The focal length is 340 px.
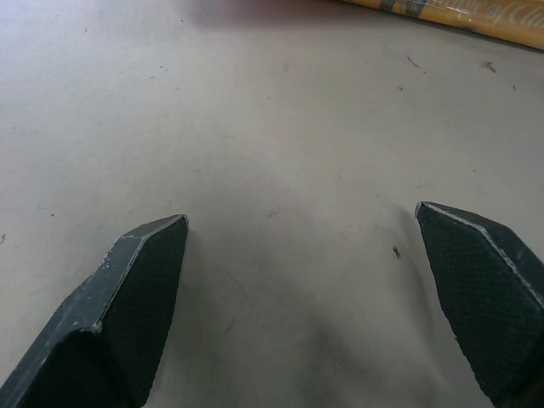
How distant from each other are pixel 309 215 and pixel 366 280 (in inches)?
1.07

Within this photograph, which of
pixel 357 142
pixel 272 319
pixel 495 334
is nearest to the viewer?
pixel 495 334

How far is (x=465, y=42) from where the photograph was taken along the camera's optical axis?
18.3cm

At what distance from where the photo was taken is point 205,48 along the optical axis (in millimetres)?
152

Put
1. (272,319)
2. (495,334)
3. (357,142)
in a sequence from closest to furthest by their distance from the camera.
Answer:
(495,334)
(272,319)
(357,142)

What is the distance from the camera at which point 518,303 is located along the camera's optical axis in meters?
0.061

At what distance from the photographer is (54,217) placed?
0.342 feet

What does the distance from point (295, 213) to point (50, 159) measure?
0.087 metres

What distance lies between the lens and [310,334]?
91 millimetres

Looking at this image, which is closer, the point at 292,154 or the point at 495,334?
the point at 495,334

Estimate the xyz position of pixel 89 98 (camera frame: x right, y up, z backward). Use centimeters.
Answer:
(-7.3, 4.3, -13.2)

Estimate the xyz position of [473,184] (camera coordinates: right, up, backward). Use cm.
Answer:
(7.5, 0.8, -12.4)

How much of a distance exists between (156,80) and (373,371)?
0.133 metres

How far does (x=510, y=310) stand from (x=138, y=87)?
14.2cm

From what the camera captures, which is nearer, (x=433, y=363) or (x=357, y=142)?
(x=433, y=363)

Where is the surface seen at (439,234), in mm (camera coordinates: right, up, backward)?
(45, -8, -89)

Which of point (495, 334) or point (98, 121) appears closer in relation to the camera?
point (495, 334)

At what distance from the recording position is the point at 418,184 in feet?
0.399

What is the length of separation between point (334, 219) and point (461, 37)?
150 millimetres

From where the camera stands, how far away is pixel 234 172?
0.390 feet

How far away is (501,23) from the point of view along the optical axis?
0.583 feet

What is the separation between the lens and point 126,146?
0.121m

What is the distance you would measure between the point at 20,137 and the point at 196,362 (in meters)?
0.103
